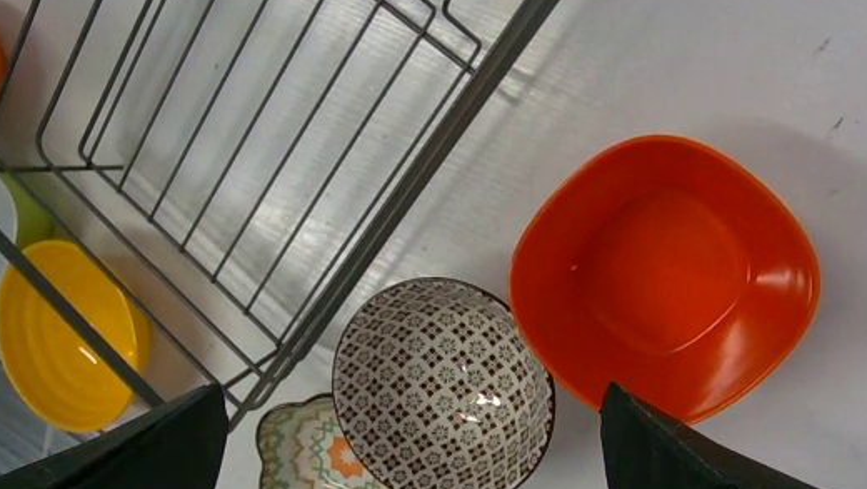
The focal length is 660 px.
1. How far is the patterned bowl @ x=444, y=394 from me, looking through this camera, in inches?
About 13.8 in.
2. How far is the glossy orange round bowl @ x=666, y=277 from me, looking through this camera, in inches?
About 13.0 in.
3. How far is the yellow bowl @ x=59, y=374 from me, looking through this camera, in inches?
About 18.0 in.
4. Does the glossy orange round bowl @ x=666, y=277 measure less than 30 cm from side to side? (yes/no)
Yes.
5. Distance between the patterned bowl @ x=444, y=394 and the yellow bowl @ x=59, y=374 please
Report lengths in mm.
About 289 mm.
